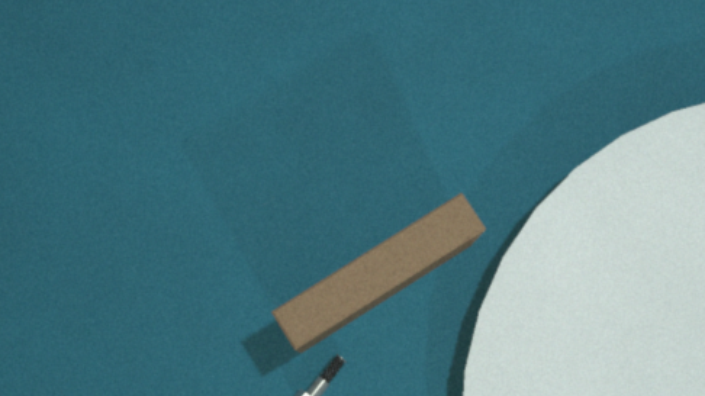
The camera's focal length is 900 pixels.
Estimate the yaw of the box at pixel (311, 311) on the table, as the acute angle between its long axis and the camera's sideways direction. Approx. 32 deg
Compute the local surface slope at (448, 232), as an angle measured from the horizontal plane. Approx. 0 deg
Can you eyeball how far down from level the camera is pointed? Approx. 79 deg
